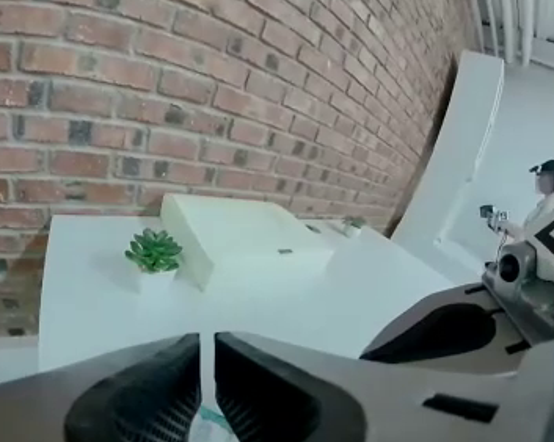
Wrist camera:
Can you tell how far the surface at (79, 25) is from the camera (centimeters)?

I'd estimate 22.3 cm.

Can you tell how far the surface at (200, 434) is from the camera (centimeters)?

I'd estimate 15.5 cm.

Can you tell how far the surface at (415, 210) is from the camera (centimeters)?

I'd estimate 147.9 cm.

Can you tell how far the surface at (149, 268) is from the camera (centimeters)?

I'd estimate 26.6 cm.

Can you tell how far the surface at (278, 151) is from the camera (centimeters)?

I'd estimate 65.3 cm.

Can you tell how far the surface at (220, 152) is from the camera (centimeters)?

I'd estimate 53.0 cm.

